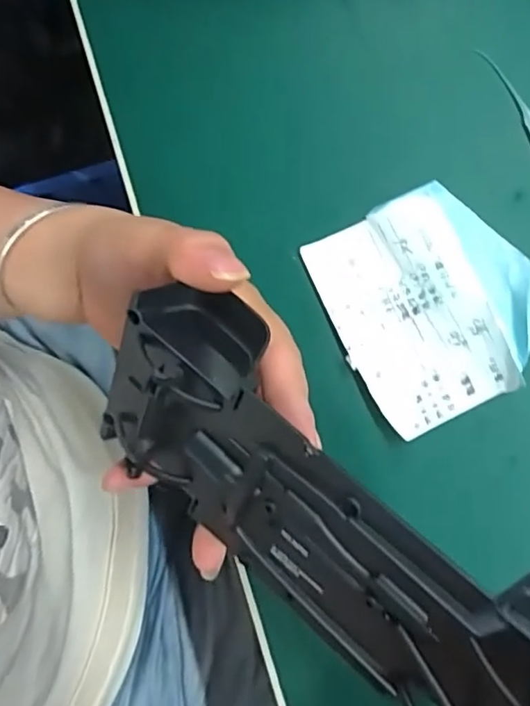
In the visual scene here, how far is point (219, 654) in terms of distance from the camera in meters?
0.40

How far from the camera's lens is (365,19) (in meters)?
0.28

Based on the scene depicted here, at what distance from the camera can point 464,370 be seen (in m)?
0.24

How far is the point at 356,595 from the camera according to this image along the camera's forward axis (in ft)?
0.56

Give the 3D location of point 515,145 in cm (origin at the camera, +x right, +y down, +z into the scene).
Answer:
(15.6, -12.9, 29.8)

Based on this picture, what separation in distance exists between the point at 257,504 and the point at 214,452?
0.02 meters

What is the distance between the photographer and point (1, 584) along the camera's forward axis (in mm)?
269

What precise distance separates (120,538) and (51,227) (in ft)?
0.65

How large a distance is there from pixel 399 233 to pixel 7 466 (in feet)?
0.66

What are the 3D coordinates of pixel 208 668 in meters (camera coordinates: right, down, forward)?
(-0.024, 0.188, 0.400)

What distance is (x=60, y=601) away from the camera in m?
0.35

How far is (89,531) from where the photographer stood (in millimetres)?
367

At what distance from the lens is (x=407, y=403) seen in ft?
0.80

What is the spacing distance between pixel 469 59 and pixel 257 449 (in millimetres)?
249

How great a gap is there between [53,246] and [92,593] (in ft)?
0.67

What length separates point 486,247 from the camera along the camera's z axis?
238 mm

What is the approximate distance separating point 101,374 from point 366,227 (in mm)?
239

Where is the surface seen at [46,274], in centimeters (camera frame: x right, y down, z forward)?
(-8.8, -3.9, 26.2)
